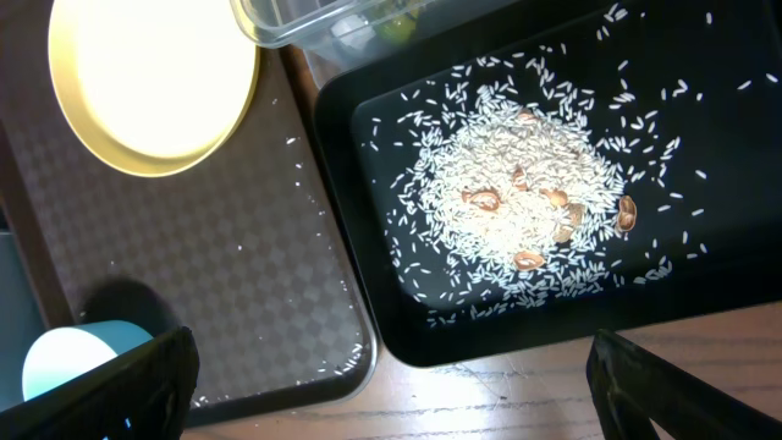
The straight-line distance between the gripper tips and the black tray at pixel <721, 54> is 26 centimeters.
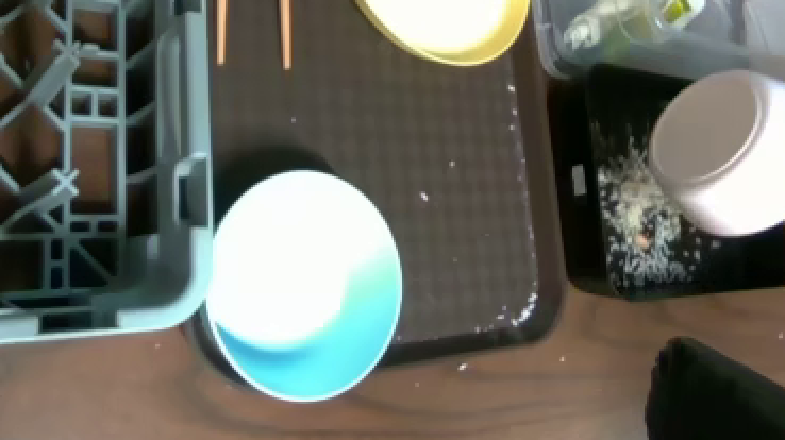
The straight-line distance between the gripper tips and the black tray at pixel <422, 128> is 40 centimeters.
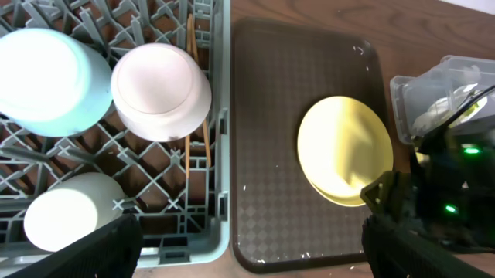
The straight-line distance between the gripper tips and the cup at pixel <56, 73> is 27 centimeters.
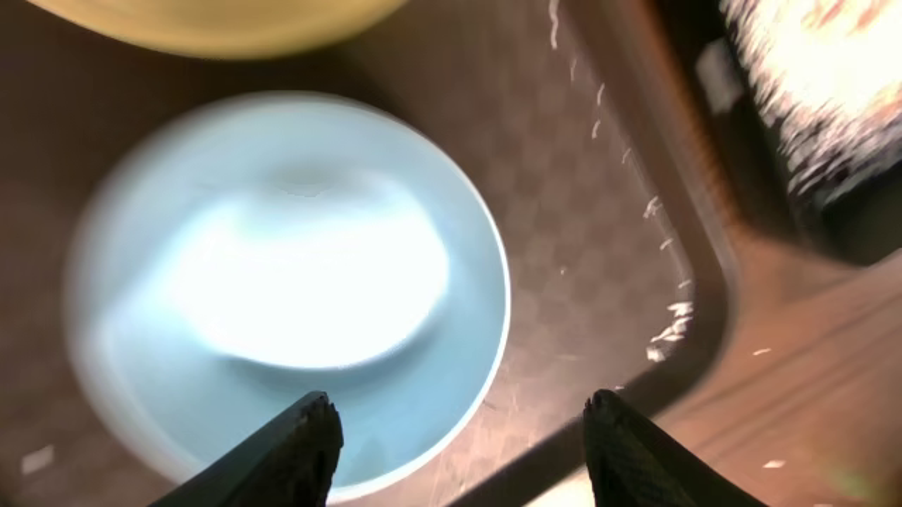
The straight-line distance between the gripper tips and the light blue bowl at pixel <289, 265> is 10 centimeters.
